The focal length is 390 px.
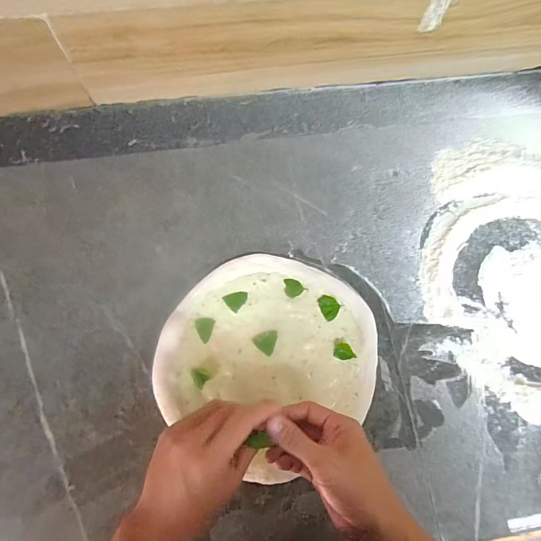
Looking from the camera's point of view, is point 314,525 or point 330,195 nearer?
point 314,525

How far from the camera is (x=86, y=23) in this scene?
20.81 inches

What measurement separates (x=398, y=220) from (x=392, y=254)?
57mm

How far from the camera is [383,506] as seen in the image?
1.094ft

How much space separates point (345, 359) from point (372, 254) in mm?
164

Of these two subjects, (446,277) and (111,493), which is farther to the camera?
(446,277)

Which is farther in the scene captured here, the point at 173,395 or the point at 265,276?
the point at 265,276

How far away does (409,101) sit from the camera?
0.680 metres

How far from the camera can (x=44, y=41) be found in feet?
1.753

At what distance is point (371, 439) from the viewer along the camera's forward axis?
50.4cm

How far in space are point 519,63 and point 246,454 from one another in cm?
78.0

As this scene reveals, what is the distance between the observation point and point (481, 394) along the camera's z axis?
1.720 feet

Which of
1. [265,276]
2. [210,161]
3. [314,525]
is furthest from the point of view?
[210,161]

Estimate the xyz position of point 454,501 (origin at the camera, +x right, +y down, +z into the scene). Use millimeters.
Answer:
(226, 285, 482)

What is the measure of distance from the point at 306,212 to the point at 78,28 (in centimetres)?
40.5

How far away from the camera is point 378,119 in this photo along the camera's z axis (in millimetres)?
668

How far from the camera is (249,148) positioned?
63.8cm

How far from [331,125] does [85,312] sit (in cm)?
48.6

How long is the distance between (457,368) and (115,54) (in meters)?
0.667

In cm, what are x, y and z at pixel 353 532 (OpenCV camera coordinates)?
(7.3, 22.9, 34.2)

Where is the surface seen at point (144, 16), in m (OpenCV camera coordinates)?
(-0.172, -0.346, 0.532)

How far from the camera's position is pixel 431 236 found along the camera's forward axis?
0.594 m

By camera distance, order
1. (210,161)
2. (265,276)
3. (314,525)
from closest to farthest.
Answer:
1. (314,525)
2. (265,276)
3. (210,161)
